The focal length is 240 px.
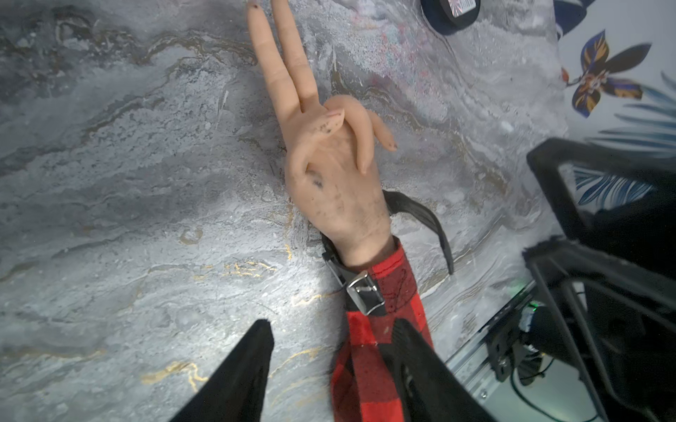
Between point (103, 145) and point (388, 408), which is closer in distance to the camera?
point (103, 145)

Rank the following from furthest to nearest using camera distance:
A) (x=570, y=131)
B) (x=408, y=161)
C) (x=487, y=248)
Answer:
1. (x=570, y=131)
2. (x=487, y=248)
3. (x=408, y=161)

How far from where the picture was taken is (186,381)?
17.4cm

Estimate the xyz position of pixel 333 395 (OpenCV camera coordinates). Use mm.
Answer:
(1, 170, 219)

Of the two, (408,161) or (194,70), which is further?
(408,161)

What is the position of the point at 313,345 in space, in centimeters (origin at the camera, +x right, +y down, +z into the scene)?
(-1.8, 12.6, 21.8)

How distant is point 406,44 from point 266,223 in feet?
0.780

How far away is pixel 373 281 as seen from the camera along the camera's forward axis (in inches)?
7.04

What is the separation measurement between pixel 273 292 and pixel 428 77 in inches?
10.91

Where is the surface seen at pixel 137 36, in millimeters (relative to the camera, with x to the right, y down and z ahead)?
(-132, -103, 159)

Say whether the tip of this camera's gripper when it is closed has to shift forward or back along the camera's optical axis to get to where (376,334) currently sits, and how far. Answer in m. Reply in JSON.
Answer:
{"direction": "forward", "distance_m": 0.092}

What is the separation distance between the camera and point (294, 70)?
0.535ft

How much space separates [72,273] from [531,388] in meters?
0.556

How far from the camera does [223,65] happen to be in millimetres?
182

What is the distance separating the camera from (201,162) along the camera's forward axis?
0.176 m

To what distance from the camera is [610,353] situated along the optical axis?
0.335ft

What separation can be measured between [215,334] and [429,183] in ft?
0.838

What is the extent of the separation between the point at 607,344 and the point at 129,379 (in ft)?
0.877

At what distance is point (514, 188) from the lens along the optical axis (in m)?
0.363

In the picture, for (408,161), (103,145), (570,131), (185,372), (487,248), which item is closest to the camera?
(103,145)

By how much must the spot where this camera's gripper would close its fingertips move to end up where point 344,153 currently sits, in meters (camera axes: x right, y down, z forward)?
(0.009, -0.081, 0.072)

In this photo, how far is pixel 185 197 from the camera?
0.172 m

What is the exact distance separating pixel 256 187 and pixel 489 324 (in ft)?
1.212

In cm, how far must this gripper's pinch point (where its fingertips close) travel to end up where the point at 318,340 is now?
14.6

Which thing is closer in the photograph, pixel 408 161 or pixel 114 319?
pixel 114 319

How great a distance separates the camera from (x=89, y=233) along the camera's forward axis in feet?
0.490

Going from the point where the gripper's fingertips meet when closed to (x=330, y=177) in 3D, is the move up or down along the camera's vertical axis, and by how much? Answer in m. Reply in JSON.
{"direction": "up", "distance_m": 0.065}
